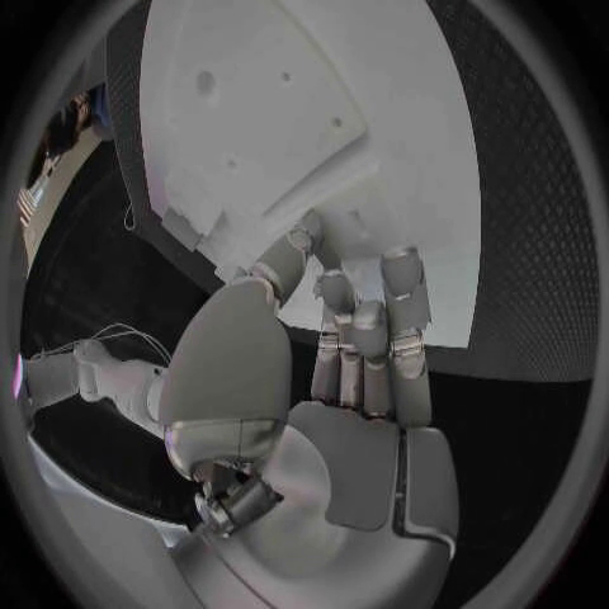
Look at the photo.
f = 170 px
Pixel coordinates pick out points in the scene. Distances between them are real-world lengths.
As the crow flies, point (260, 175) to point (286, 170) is 2 cm.
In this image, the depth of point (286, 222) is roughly 14 cm.
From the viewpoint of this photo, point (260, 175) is 11 cm away.
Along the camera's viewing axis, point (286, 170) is 10 cm out.
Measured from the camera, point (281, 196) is 11 cm away.
